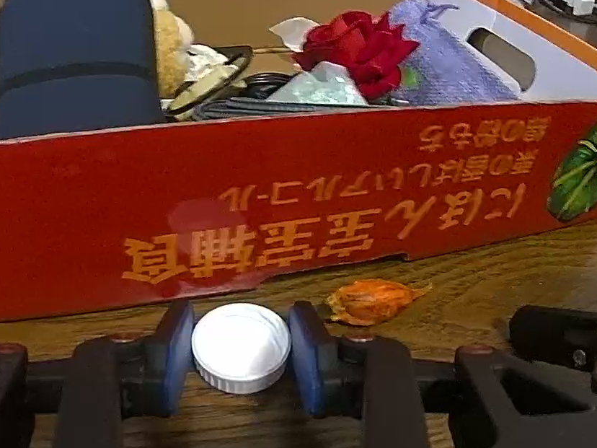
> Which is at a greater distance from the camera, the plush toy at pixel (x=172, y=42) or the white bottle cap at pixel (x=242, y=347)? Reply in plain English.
Depth comparison of the plush toy at pixel (x=172, y=42) and the white bottle cap at pixel (x=242, y=347): the farther is the plush toy.
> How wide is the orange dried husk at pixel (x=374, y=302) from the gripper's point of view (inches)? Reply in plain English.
The physical width of the orange dried husk at pixel (x=374, y=302) comes out to 0.6 in.
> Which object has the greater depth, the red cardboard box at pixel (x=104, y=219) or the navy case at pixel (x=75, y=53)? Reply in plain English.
Between the red cardboard box at pixel (x=104, y=219) and the navy case at pixel (x=75, y=53), the greater distance from the camera belongs to the navy case.
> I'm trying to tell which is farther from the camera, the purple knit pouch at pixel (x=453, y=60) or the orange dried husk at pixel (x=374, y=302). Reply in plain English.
Of the purple knit pouch at pixel (x=453, y=60) and the orange dried husk at pixel (x=374, y=302), the more remote from the camera is the purple knit pouch.
